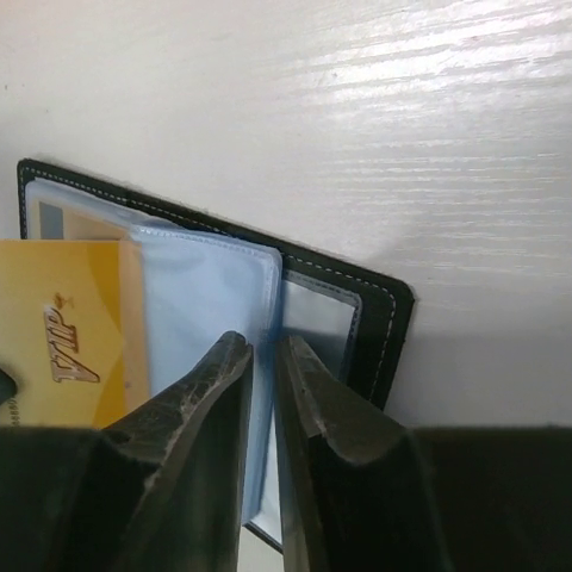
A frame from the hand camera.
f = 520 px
The forward offset of the pocketed gold card seen at x=62, y=336 from the gripper's fingertips along the gripper's axis is 14 mm.
To center on the pocketed gold card seen at x=62, y=336, the arm must translate left.
